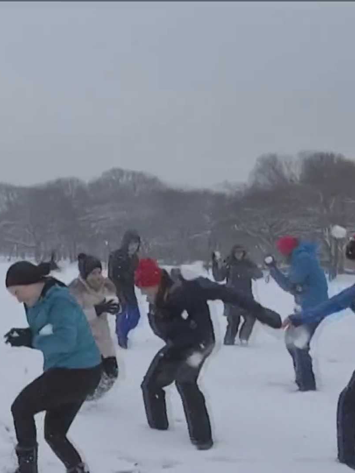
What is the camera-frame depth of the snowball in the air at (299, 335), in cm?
893.8
